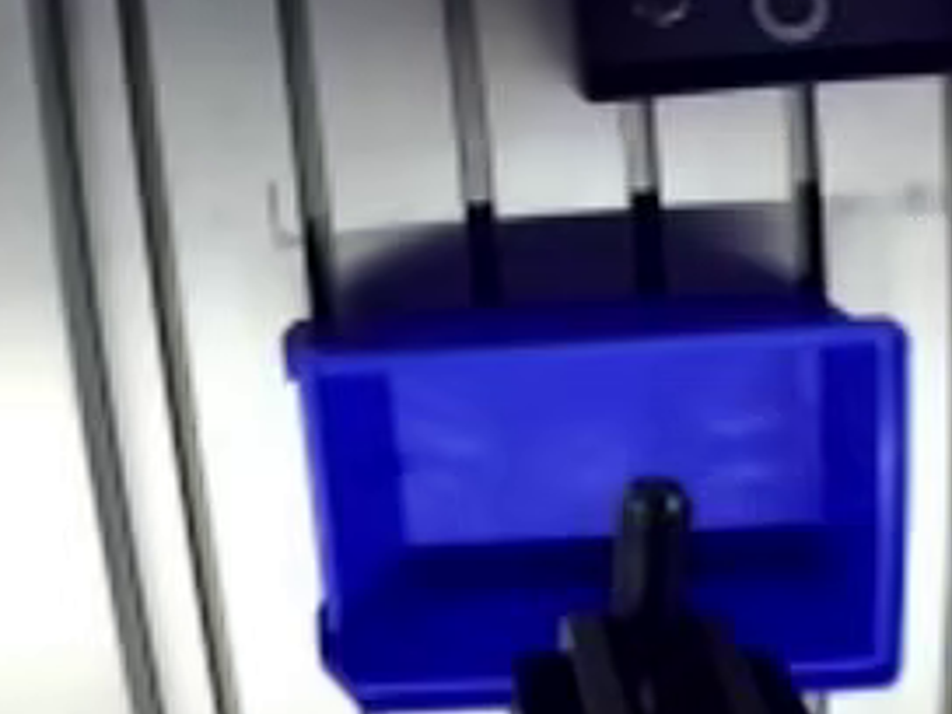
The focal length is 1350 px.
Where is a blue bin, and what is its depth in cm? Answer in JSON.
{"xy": [491, 414], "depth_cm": 41.6}
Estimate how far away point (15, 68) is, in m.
0.386
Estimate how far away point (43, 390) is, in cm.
41.7
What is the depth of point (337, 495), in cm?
39.4
